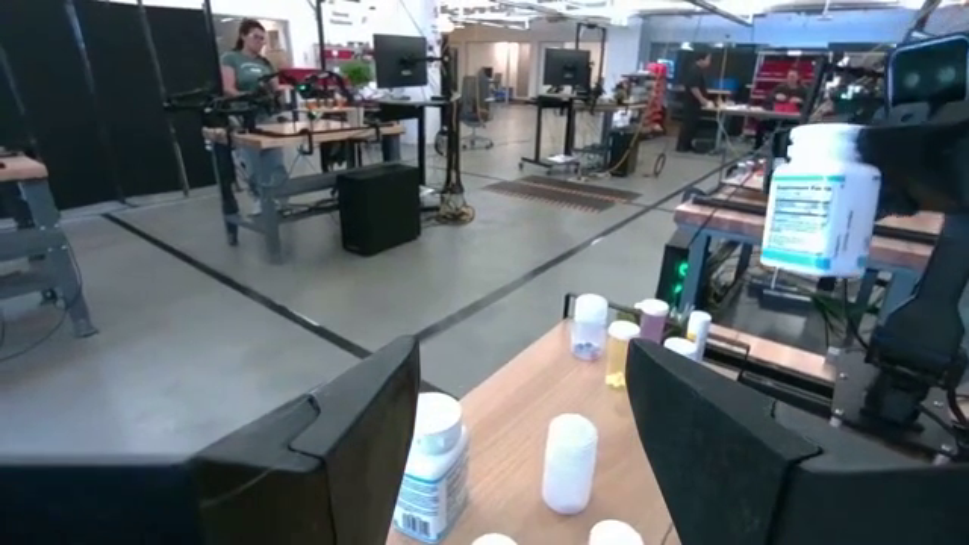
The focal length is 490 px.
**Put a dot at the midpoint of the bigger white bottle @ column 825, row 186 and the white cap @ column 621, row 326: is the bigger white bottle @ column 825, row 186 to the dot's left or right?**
right

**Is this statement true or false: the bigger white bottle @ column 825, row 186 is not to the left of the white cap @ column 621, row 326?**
true

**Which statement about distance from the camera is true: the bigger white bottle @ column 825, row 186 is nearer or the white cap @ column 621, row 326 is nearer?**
the bigger white bottle is nearer

